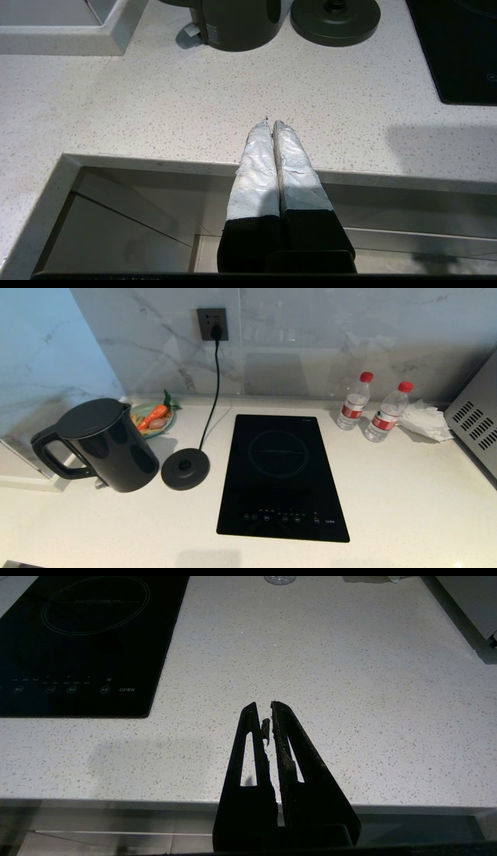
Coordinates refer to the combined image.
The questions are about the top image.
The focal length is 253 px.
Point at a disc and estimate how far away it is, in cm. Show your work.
Location: (335, 19)
Opposite edges: (291, 23), (377, 23)
Apparent size = 377 − 291 = 86 px
Real size ≈ 13.1 cm
Distance from the camera = focal length × real size ÷ apparent size = 253 × 13.1 ÷ 86 = 38.5 cm
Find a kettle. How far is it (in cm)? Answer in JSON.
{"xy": [237, 23], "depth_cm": 34.2}
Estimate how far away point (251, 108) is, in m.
0.342
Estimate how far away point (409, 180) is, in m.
0.285
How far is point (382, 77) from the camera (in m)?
0.349
